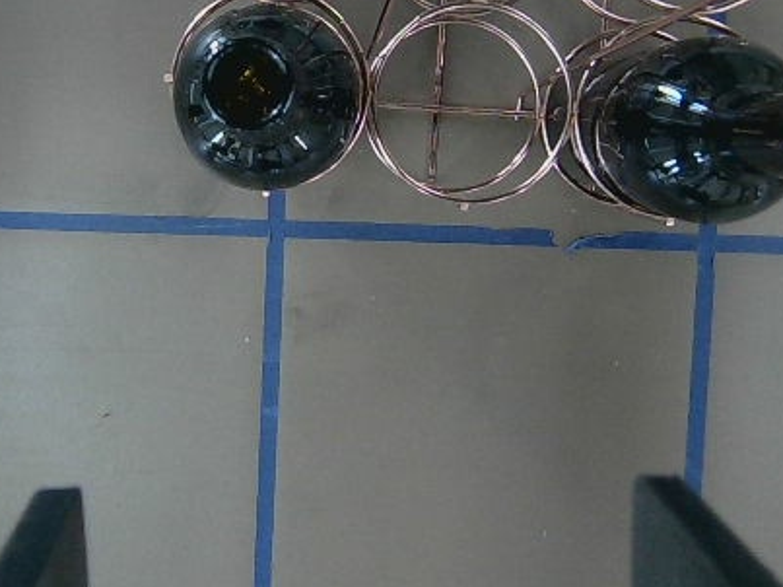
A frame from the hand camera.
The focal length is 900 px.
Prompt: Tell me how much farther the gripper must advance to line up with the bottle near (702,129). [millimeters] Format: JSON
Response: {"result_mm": 160}

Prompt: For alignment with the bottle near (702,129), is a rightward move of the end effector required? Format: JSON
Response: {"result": true}

